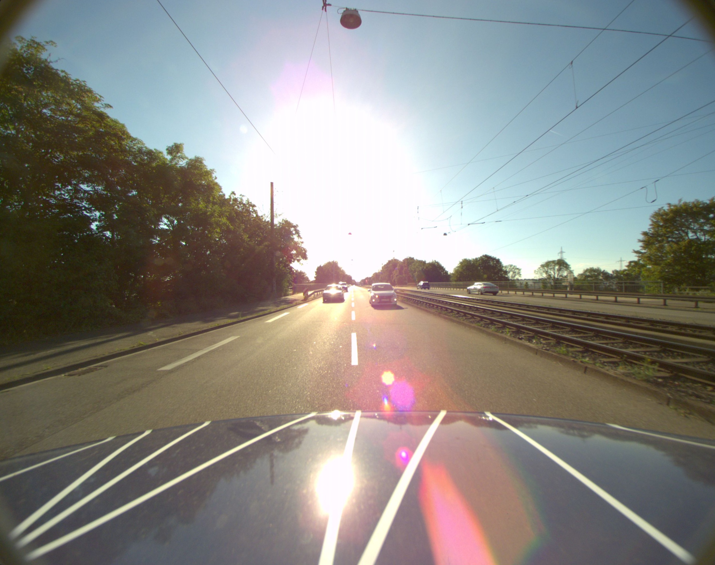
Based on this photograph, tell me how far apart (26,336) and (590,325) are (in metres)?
16.9

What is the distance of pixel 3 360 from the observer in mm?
5632

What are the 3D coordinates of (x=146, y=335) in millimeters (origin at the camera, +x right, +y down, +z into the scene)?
(-6999, 1647, 8281)

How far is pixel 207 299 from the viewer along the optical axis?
16.0m

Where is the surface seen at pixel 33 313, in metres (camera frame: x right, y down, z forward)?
(-9.39, 0.81, 7.25)

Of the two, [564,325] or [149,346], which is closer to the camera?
[149,346]

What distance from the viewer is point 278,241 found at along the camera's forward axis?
94.1 feet

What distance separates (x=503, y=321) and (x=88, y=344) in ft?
44.6

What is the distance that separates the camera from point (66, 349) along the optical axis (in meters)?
6.56

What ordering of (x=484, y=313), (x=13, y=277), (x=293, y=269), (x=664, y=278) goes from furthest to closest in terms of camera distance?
(x=293, y=269) → (x=664, y=278) → (x=484, y=313) → (x=13, y=277)

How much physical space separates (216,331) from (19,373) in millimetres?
4473

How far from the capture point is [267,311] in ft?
48.7

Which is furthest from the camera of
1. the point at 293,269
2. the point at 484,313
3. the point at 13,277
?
the point at 293,269

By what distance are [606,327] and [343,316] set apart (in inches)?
380

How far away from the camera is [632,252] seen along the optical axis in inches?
883

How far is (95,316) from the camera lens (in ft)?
29.1

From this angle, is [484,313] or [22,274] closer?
[22,274]

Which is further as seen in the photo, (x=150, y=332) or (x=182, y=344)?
(x=150, y=332)

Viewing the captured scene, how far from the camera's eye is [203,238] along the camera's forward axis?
15923mm

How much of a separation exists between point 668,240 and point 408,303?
21350 mm

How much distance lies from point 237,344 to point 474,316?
9.40 metres

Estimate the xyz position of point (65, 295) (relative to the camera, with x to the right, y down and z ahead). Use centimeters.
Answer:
(-935, 34, 801)

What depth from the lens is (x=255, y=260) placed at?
1990cm
